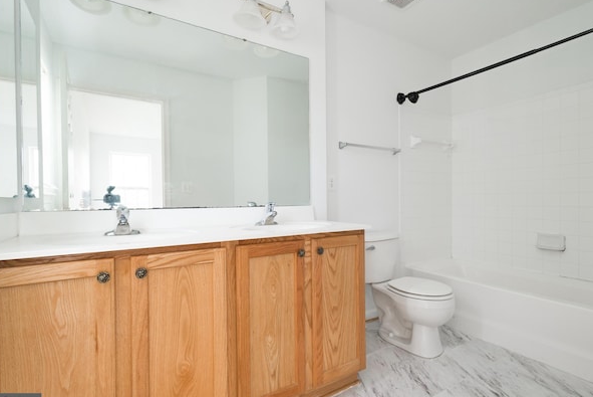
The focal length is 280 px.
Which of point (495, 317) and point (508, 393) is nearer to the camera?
point (508, 393)

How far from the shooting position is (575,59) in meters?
2.15

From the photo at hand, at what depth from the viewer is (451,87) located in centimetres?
291

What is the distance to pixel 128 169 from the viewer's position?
4.47ft

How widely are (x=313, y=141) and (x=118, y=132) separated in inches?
44.6

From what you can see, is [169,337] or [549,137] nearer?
[169,337]

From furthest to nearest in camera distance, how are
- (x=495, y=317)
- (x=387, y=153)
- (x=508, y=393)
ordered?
(x=387, y=153) → (x=495, y=317) → (x=508, y=393)

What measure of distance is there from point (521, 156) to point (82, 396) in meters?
3.19

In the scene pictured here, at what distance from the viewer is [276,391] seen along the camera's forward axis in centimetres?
119

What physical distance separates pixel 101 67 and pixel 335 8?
164cm

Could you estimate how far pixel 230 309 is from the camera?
1.07 meters

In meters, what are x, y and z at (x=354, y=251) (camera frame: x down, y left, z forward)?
(0.28, -0.30, 1.44)

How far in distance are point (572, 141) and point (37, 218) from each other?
3384 mm

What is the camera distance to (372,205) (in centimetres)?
233

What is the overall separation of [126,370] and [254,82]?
156 cm

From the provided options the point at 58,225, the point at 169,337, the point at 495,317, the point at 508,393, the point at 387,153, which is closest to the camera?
the point at 169,337

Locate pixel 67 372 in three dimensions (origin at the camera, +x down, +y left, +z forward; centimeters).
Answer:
(52, 68, 81)

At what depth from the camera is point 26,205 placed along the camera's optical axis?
116cm

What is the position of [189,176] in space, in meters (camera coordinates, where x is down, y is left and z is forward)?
(-0.12, 0.59, 1.50)

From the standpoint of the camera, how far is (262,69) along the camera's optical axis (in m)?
1.76

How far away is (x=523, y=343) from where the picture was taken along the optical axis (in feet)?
5.96

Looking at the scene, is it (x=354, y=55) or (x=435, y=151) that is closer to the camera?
(x=354, y=55)

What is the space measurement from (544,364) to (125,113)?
2785mm
